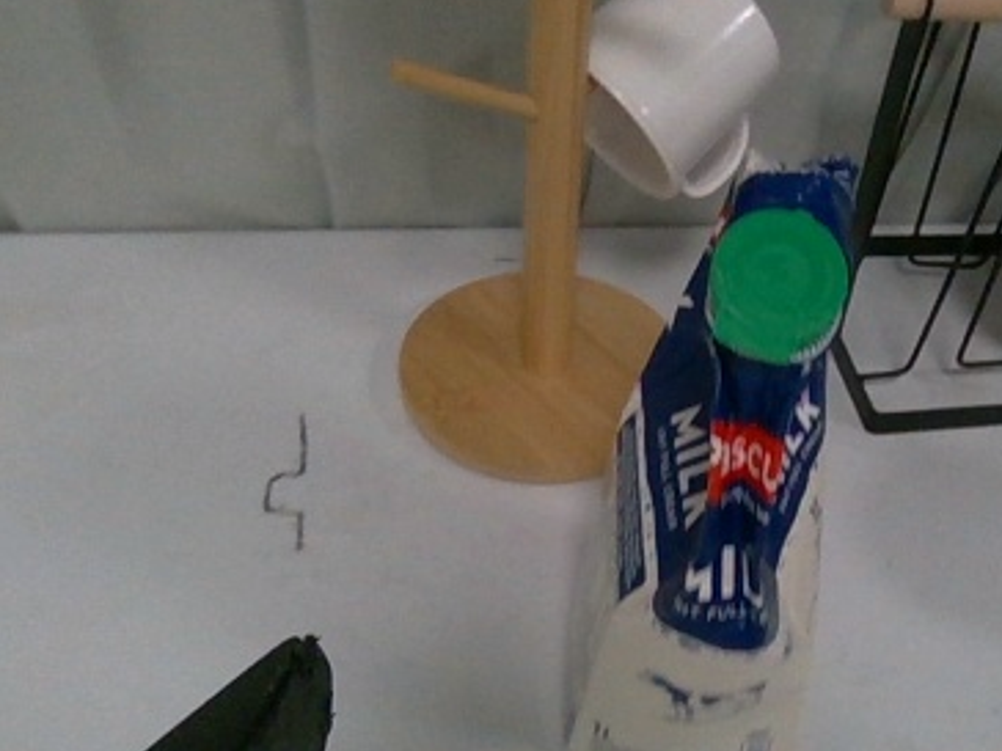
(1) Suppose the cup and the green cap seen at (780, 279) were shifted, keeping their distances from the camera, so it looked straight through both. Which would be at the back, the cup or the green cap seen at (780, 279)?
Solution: The cup
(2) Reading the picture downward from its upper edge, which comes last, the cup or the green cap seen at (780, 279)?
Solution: The green cap
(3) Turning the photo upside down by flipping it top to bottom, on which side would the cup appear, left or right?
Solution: Right
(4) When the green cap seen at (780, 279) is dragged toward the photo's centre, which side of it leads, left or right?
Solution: Left
